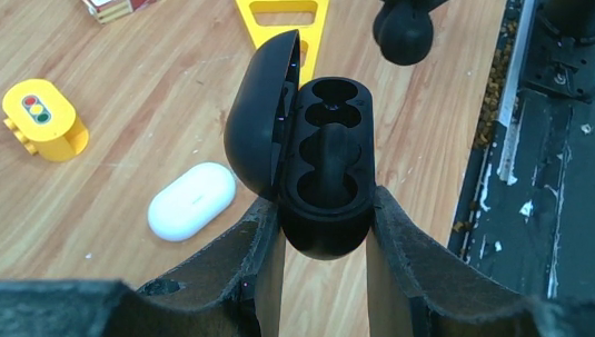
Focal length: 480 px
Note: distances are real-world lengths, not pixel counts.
If I drew a straight line from the spot at pixel (x=71, y=20) to the spot at pixel (x=309, y=38), how long would it be? Reply in plain English.
The real-world distance between the spot at pixel (x=71, y=20) and the spot at pixel (x=309, y=38) is approximately 0.224 meters.
Camera-to-spot at pixel (x=486, y=99) range? Reply in plain English.
The camera is separated from the spot at pixel (x=486, y=99) by 0.431 meters.
Is it the spot at pixel (x=110, y=254) or the spot at pixel (x=79, y=11) that's closer to the camera? Reply in plain English.
Between the spot at pixel (x=79, y=11) and the spot at pixel (x=110, y=254), the nearer to the camera turns out to be the spot at pixel (x=110, y=254).
I'm checking: the spot at pixel (x=38, y=9) further than 0.2 meters from the camera?
yes
